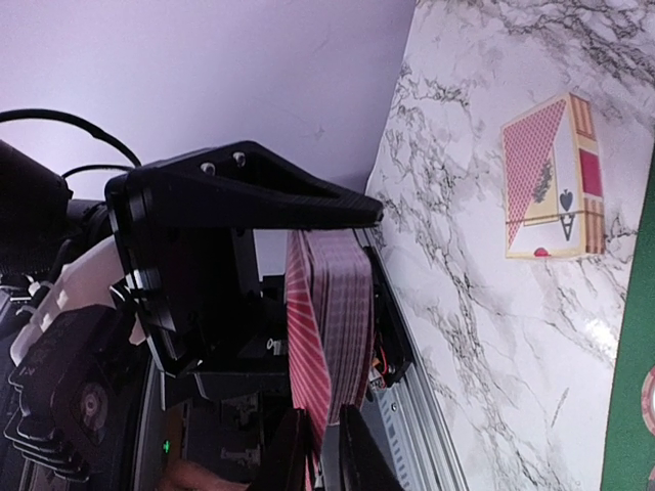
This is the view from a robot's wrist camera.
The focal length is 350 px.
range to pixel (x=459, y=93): 11 inches
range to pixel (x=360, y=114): 20 inches
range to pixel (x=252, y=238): 7 inches
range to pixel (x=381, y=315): 17 inches
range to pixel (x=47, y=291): 4 inches
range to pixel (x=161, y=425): 136 inches
